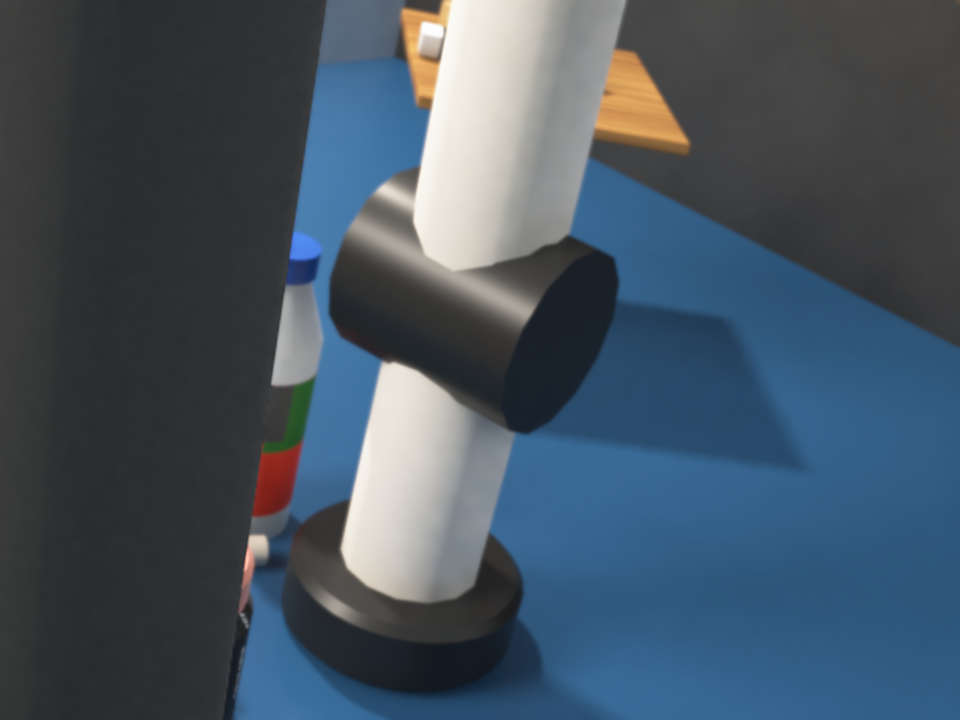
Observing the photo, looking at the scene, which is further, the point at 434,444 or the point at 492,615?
the point at 492,615

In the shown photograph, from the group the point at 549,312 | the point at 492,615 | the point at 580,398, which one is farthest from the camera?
the point at 580,398

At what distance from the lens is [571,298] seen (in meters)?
0.613

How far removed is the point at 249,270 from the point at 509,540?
57.7 cm

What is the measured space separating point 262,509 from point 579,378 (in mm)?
180

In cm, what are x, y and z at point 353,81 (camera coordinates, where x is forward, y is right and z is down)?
(138.7, -11.3, -24.9)

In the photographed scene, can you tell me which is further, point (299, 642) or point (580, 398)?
point (580, 398)

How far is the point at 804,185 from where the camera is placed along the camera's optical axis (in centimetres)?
121.5

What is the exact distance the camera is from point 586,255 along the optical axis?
1.991 ft

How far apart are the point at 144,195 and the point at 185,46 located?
2.2 centimetres

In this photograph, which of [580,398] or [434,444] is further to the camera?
[580,398]

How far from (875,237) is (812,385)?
0.638 feet

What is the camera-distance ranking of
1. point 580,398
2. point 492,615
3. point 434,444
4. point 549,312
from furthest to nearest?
point 580,398 → point 492,615 → point 434,444 → point 549,312

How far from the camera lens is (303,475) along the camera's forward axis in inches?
31.92

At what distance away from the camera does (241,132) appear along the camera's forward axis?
219 millimetres

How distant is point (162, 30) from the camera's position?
8.08 inches

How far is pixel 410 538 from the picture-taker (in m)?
0.663

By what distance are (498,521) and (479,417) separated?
0.187 meters

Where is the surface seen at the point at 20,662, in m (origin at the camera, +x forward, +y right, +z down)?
(0.257, -0.076, 0.050)

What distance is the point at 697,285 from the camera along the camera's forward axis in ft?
3.778

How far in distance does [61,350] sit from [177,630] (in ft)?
0.195

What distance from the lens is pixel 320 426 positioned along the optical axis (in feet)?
2.813

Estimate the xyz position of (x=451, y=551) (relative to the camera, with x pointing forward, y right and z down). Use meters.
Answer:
(0.670, -0.012, 0.083)
